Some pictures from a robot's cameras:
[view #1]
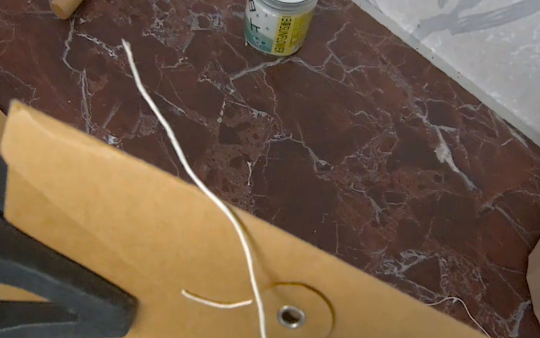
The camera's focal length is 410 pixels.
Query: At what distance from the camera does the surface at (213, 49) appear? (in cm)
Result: 51.4 centimetres
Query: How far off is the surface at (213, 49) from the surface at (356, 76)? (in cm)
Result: 18.6 centimetres
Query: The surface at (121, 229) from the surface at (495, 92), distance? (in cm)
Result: 59.2 centimetres
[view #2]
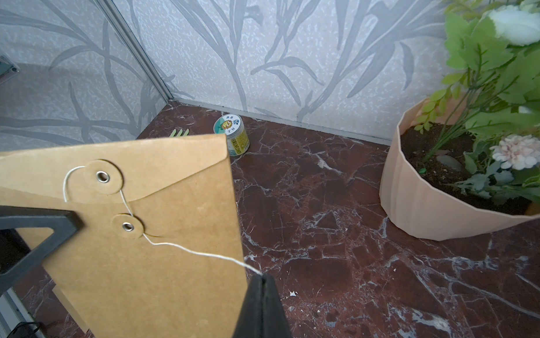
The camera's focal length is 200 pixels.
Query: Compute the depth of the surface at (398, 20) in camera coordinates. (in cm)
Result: 36.6 centimetres
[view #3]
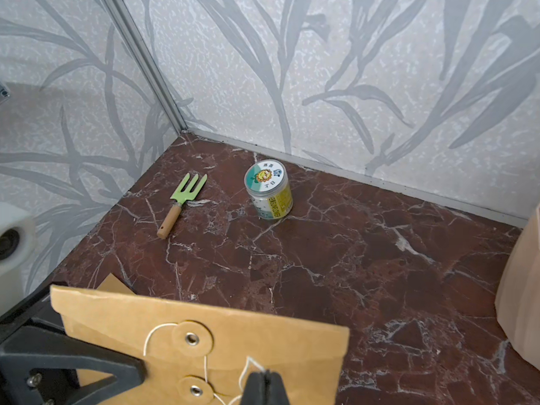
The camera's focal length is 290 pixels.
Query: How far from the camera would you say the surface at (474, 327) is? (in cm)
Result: 41.2 centimetres
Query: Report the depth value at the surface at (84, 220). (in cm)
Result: 76.6 centimetres
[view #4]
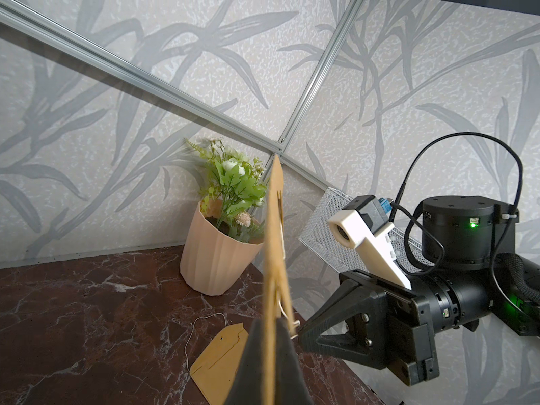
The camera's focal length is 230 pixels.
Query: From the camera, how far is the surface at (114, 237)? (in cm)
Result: 57.4 centimetres
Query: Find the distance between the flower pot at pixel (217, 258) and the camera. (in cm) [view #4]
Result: 53.7 centimetres
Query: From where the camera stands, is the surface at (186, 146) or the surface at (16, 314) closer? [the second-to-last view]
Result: The surface at (16, 314)
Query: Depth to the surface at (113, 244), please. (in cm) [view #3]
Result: 67.3 centimetres
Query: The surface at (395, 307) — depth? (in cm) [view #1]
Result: 11.1 centimetres
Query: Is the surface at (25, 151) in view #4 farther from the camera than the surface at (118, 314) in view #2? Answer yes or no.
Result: Yes
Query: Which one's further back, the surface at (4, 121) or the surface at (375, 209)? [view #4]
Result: The surface at (4, 121)
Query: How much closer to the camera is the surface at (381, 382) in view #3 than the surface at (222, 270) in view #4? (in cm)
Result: 15.8 centimetres
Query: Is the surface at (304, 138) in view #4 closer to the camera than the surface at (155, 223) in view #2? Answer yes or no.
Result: No
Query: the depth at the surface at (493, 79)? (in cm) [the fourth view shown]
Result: 57.5 centimetres
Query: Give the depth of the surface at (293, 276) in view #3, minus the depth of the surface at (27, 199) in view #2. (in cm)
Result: 39.1 centimetres
